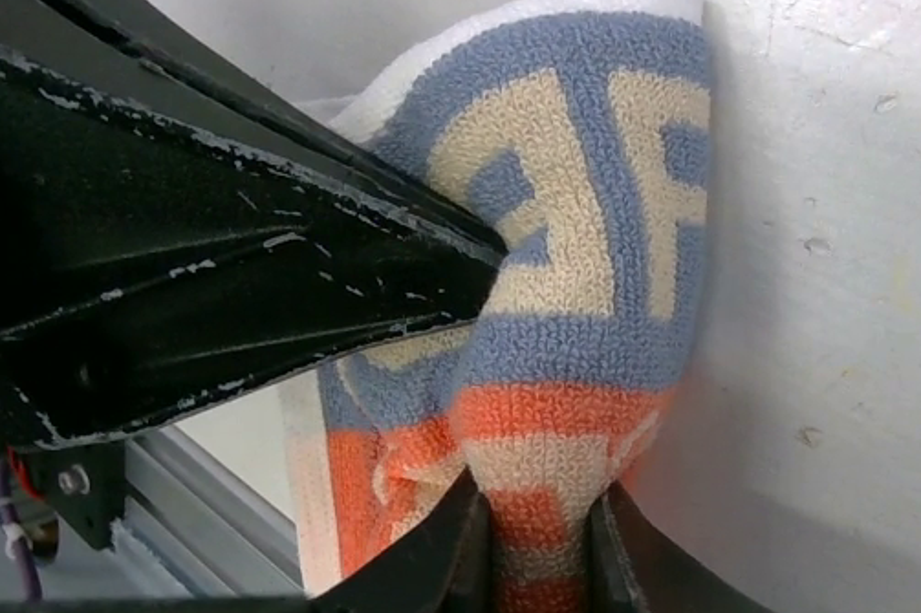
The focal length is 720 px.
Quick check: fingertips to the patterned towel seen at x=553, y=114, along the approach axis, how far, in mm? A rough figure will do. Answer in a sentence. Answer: The patterned towel is 24 millimeters ahead.
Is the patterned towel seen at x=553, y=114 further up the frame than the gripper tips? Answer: Yes.
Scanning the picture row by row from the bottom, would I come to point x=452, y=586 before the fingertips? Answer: Yes.
